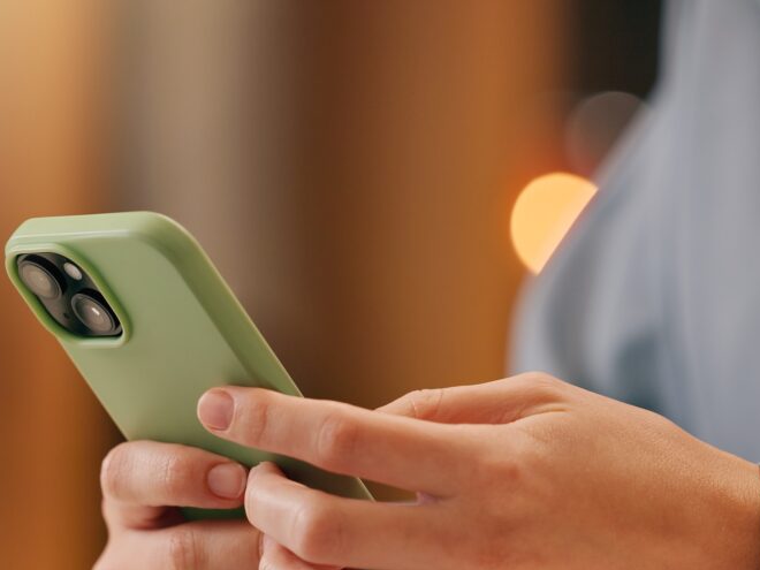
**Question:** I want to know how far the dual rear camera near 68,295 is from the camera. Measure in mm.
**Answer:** 596 millimeters

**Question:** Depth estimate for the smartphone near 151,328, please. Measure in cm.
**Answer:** 59 centimeters

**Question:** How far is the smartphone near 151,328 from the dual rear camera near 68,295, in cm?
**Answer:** 3 centimeters

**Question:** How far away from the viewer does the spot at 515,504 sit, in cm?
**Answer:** 54 centimeters

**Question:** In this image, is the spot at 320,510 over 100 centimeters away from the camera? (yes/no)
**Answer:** no

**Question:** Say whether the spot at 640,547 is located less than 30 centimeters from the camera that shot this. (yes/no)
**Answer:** no

